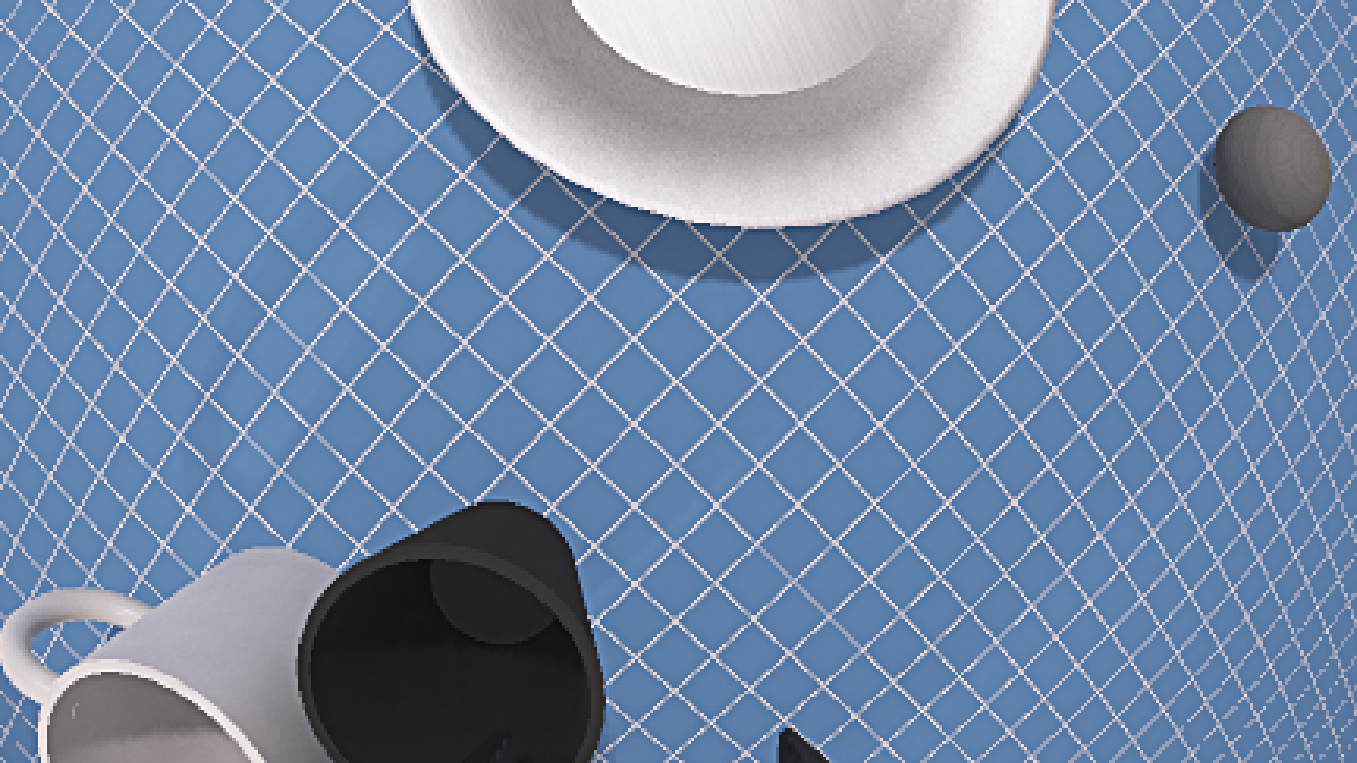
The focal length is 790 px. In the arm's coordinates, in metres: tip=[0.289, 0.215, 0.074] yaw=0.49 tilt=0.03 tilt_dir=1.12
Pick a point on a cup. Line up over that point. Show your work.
Cup: pixel (457, 657)
Where the gripper would land: (636, 578)
Gap right in the picture ≈ -0.051 m
Gap up in the picture ≈ -0.018 m
Picture right, in the arm's axes = (cos(yaw), sin(yaw)) = (cos(0.49), sin(0.49)) = (0.882, 0.471)
Picture up, in the arm's axes = (-sin(yaw), cos(yaw)) = (-0.471, 0.882)
Move = gap right * picture right + gap up * picture up = -0.051 * (0.882, 0.471) + (-0.018) * (-0.471, 0.882) = (-0.037, -0.040) m
Target = tip + move = (0.289, 0.215) + (-0.037, -0.040) = (0.252, 0.175) m
Distance to move = sqrt((-0.037)^2 + (-0.040)^2) = 0.054 m
Lined up before moving (within 0.02 m)? 0.054 >= 0.02, so no
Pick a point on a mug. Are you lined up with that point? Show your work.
Mug: pixel (164, 752)
Where the gripper would land: (636, 578)
Gap right in the picture ≈ -0.143 m
Gap up in the picture ≈ -0.044 m
Picture right, in the arm's axes = (cos(yaw), sin(yaw)) = (cos(0.49), sin(0.49)) = (0.882, 0.471)
Picture up, in the arm's axes = (-sin(yaw), cos(yaw)) = (-0.471, 0.882)
Move = gap right * picture right + gap up * picture up = -0.143 * (0.882, 0.471) + (-0.044) * (-0.471, 0.882) = (-0.105, -0.106) m
Target = tip + move = (0.289, 0.215) + (-0.105, -0.106) = (0.184, 0.109) m
Distance to move = sqrt((-0.105)^2 + (-0.106)^2) = 0.149 m
Lined up (within 0.02 m)? 0.149 >= 0.02, so no
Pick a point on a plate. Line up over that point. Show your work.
Plate: pixel (739, 39)
Where the gripper would land: (636, 578)
Gap right in the picture ≈ 0.029 m
Gap up in the picture ≈ 0.156 m
Picture right, in the arm's axes = (cos(yaw), sin(yaw)) = (cos(0.49), sin(0.49)) = (0.882, 0.471)
Picture up, in the arm's axes = (-sin(yaw), cos(yaw)) = (-0.471, 0.882)
Move = gap right * picture right + gap up * picture up = 0.029 * (0.882, 0.471) + 0.156 * (-0.471, 0.882) = (-0.048, 0.151) m
Target = tip + move = (0.289, 0.215) + (-0.048, 0.151) = (0.241, 0.366) m
Distance to move = sqrt((-0.048)^2 + 0.151^2) = 0.158 m
Lined up before moving (within 0.02 m)? 0.158 >= 0.02, so no
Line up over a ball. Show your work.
Ball: pixel (1273, 167)
Where the gripper would land: (636, 578)
Gap right in the picture ≈ 0.192 m
Gap up in the picture ≈ 0.135 m
Picture right, in the arm's axes = (cos(yaw), sin(yaw)) = (cos(0.49), sin(0.49)) = (0.882, 0.471)
Picture up, in the arm's axes = (-sin(yaw), cos(yaw)) = (-0.471, 0.882)
Move = gap right * picture right + gap up * picture up = 0.192 * (0.882, 0.471) + 0.135 * (-0.471, 0.882) = (0.106, 0.210) m
Target = tip + move = (0.289, 0.215) + (0.106, 0.210) = (0.395, 0.425) m
Distance to move = sqrt(0.106^2 + 0.210^2) = 0.235 m
Lined up before moving (within 0.02 m)? 0.235 >= 0.02, so no
